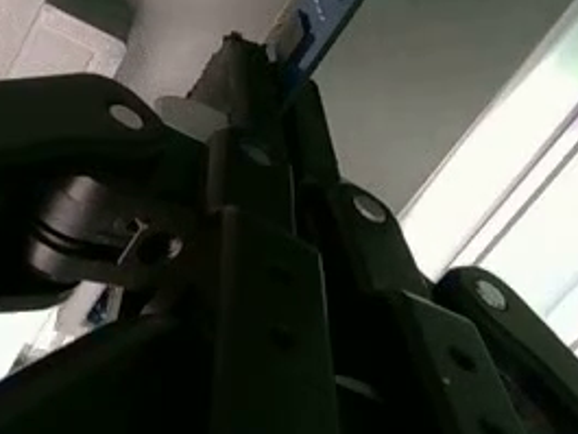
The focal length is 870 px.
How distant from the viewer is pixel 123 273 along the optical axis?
10.6cm

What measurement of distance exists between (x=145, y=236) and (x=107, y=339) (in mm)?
25

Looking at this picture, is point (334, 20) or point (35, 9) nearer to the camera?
point (334, 20)

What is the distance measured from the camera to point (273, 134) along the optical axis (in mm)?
131

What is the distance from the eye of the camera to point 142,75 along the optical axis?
173mm

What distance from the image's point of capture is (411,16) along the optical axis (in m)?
0.17

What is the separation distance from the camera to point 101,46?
6.16 inches

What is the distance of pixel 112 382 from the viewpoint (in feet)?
0.26

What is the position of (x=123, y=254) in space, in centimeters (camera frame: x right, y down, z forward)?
(-2.1, 0.5, 10.8)

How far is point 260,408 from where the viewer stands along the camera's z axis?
77 mm

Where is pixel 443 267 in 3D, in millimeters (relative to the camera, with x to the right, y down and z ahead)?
(37, 12, 216)

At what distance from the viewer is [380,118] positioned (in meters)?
0.18

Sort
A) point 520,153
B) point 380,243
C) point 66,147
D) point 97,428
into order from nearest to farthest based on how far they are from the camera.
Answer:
point 97,428
point 66,147
point 380,243
point 520,153

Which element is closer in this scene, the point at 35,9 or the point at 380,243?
the point at 380,243

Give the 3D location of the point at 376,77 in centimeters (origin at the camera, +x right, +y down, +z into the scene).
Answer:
(1.8, -2.9, 17.9)

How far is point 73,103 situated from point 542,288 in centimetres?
14.8

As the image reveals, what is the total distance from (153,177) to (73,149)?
1.5cm

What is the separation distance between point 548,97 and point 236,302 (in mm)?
124

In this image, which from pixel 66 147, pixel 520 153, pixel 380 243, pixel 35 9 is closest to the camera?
pixel 66 147

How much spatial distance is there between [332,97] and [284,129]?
0.04 meters

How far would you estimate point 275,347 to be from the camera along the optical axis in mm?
86

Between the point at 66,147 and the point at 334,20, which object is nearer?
the point at 66,147

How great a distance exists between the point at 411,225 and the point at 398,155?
24 millimetres
